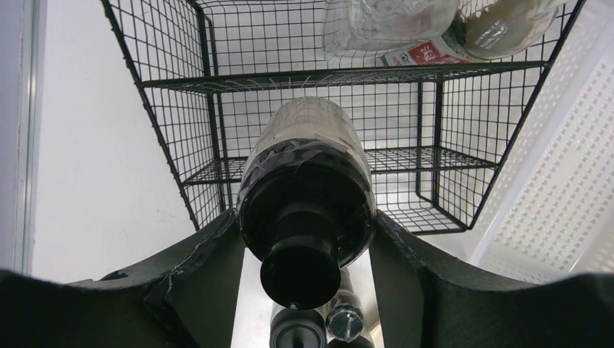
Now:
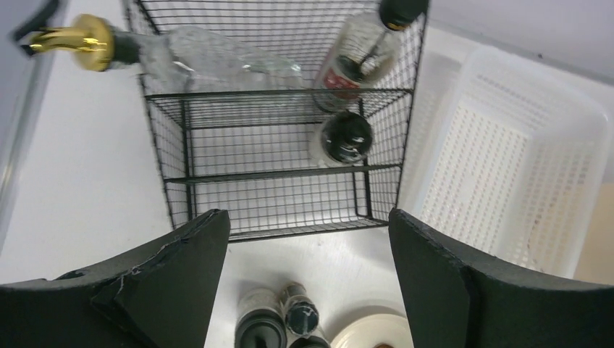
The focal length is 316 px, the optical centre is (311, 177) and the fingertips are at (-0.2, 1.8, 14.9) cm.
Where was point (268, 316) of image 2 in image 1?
[307, 318]
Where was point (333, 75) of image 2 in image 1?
[428, 49]
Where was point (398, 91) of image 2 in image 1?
[525, 69]
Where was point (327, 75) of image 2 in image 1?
[420, 49]
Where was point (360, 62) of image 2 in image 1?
[469, 20]
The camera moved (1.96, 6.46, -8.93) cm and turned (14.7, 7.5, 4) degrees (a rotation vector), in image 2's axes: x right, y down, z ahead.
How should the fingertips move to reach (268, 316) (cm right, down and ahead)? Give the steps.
In image 1: (307, 318)
Lens distortion: small
With the camera's turn undone = (307, 318) rotated by (-14.7, -7.5, -4) degrees = (276, 434)
Shift in y = 434 - 316 = 118 px
Pixels from centre = 434 - 177 = 257 px
Depth = (focal length * move down - pixels from centre * move ahead) / shift = (316 * 6.46 - 257 * (-8.93)) / 118 = (2041.36 - (-2295.01)) / 118 = 4336.37 / 118 = 36.7 cm
Right of the camera = (x - centre x) * depth / focal length = (268 - 311) * 36.7 / 316 = -5.0 cm
Down from the camera = (y - centre y) * depth / focal length = (316 - 177) * 36.7 / 316 = 16.1 cm
Offset = (right, down, depth) - fingertips = (-5.0, 16.1, 36.7) - (-0.2, 1.8, 14.9) = (-4.8, 14.3, 21.8) cm
Would the fingertips close on that exact spot? no
